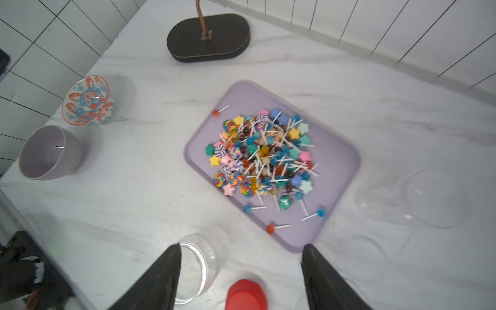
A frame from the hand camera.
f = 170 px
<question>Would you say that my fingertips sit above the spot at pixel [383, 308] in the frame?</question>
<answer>yes</answer>
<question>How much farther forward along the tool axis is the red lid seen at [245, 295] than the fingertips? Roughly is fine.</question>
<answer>roughly 9 centimetres</answer>
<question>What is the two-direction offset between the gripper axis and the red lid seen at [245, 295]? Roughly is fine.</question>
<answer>right by 1 centimetre, down by 23 centimetres</answer>
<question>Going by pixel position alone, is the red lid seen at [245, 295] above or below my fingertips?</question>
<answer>below</answer>
